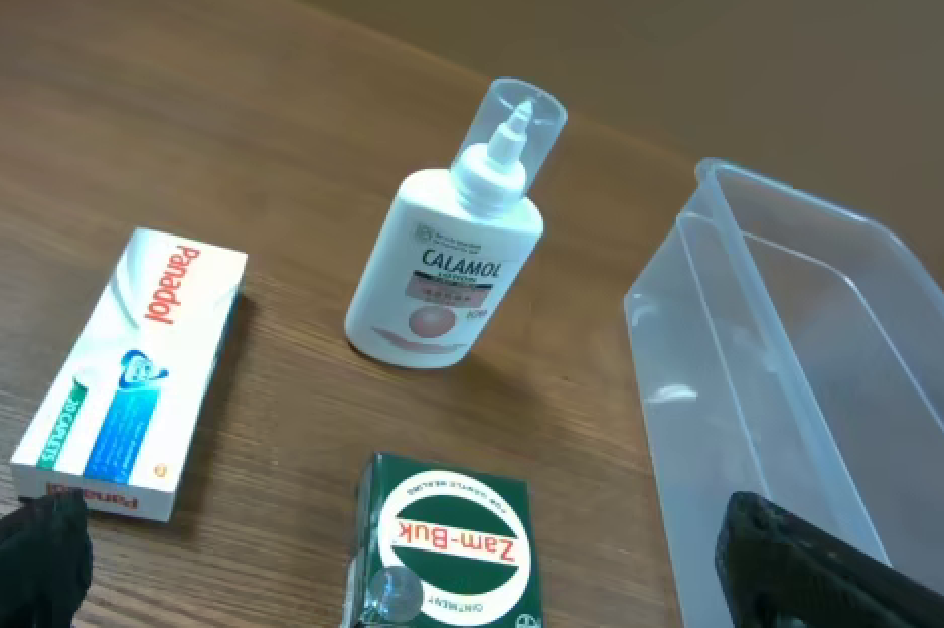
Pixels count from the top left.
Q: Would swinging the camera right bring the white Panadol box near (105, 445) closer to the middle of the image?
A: no
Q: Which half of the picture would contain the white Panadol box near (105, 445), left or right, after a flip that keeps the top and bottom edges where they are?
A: right
